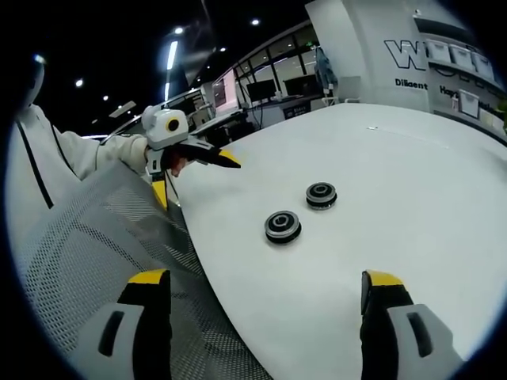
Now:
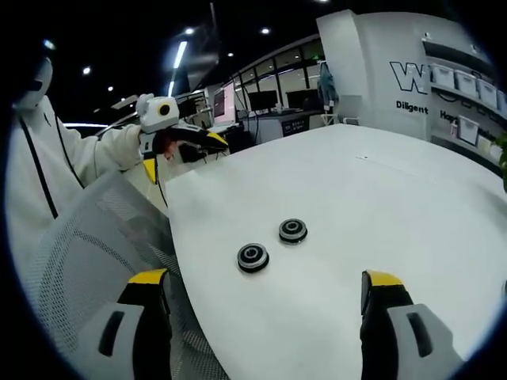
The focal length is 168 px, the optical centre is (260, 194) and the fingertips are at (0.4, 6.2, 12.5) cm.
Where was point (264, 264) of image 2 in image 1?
[297, 232]
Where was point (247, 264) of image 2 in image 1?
[277, 233]
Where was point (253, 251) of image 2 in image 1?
[283, 218]
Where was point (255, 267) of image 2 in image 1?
[286, 237]
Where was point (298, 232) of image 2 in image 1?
[327, 195]
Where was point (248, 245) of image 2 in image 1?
[276, 213]
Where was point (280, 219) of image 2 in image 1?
[305, 186]
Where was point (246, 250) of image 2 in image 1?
[275, 218]
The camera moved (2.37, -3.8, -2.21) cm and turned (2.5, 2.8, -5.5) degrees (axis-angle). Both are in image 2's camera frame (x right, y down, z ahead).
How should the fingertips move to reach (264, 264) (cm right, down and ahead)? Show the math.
Same point in image 1: (297, 232)
Lens distortion: too large to triangulate
Depth by eye ≈ 21.3 cm
Right of the camera ≈ 0.6 cm
Down from the camera ≈ 9.3 cm
Offset = (right, down, depth) - fingertips = (0.6, 9.3, 21.3) - (0.4, 6.2, 12.5) = (0.2, 3.1, 8.8) cm
Would closing now pinch that exact spot? no
